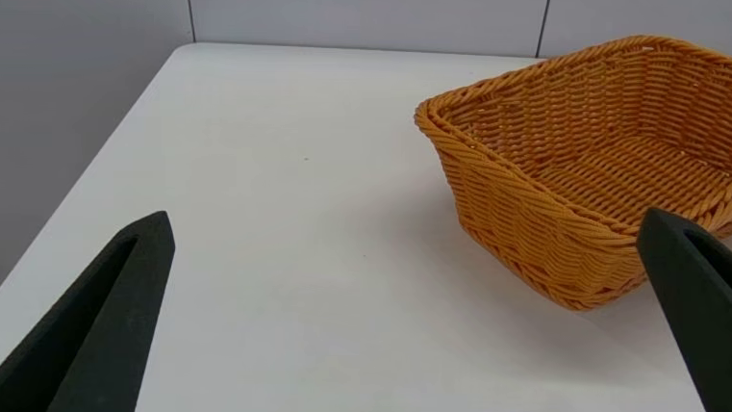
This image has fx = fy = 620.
<question>How far off is the point at (703, 148) from whoever took this picture? I need it in inches. Round it.</question>
<answer>~21 inches</answer>
<question>Find the distance between the point at (449, 330) and the camera. I need it in inches. Round it.</question>
<answer>~15 inches</answer>
<question>What's farther from the viewpoint: the point at (362, 283) or the point at (560, 143)?</question>
<answer>the point at (560, 143)</answer>
